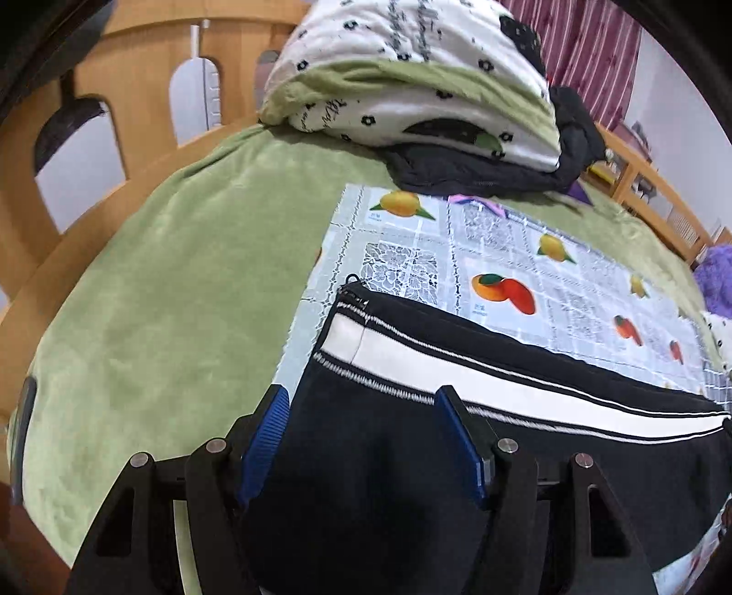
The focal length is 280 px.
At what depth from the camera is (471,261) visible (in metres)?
0.306

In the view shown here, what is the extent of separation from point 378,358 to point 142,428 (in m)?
0.190

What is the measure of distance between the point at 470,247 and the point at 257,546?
0.361 m

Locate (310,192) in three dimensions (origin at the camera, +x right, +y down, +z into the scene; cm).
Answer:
(-7.1, -17.8, 36.5)

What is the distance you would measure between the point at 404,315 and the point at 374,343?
0.034 metres

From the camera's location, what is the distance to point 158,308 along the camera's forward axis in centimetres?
21.8

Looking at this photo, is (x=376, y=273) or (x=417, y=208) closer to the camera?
(x=376, y=273)

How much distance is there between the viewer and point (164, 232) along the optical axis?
0.924ft

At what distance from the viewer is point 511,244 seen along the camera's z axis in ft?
1.117

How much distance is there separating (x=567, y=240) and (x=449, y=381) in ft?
1.306

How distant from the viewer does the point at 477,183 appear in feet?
1.370

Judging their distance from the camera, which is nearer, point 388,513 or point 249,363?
point 388,513

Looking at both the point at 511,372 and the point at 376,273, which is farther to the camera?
the point at 376,273

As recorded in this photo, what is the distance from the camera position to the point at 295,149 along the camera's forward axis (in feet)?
1.512

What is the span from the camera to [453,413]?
94mm

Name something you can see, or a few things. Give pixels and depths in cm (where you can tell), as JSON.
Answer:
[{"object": "fruit-print sheet", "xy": [457, 256], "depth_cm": 30.7}, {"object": "black pants", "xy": [457, 458]}, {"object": "folded floral quilt", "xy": [411, 78], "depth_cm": 32.7}, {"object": "green bedcover", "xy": [174, 298], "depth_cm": 22.9}]

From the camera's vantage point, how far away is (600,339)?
0.858 feet

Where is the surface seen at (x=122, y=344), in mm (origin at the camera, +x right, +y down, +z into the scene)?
(-216, 24, 187)
